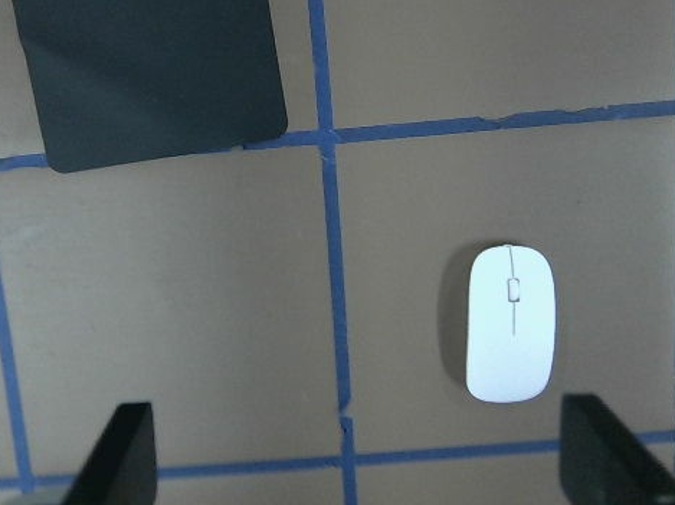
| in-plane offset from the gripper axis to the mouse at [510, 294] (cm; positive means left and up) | -12.6, -5.2 |
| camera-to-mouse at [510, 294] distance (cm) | 45.0 |
